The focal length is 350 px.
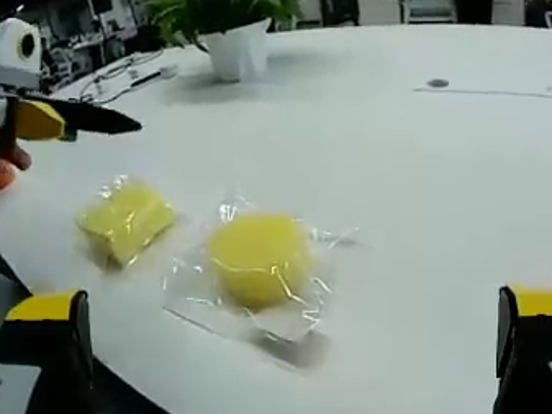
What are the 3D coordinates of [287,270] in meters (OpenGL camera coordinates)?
(0.008, -0.048, -0.256)

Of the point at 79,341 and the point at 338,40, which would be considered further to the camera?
the point at 338,40

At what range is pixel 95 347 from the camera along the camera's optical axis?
26.0cm

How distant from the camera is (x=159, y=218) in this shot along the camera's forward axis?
36.9 cm

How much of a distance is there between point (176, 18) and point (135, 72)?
0.585m

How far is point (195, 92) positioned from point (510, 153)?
0.677 m

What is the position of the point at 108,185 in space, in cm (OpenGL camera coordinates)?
(-25.9, 2.4, -49.1)

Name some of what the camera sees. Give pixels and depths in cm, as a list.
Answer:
- plant (226,2): 63.0 cm
- round block (256,257): 26.4 cm
- rectangular block (126,221): 34.1 cm

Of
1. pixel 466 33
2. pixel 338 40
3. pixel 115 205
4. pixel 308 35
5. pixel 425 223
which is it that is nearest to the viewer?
pixel 425 223

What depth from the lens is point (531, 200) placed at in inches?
10.90

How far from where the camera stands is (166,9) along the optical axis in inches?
25.87

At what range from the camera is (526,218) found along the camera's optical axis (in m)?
0.263

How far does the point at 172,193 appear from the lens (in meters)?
0.436

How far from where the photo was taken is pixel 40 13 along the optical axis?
4269mm

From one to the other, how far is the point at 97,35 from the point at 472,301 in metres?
6.227

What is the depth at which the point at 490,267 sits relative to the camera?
24.1 cm

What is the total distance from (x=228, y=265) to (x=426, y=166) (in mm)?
248

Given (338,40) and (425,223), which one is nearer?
(425,223)
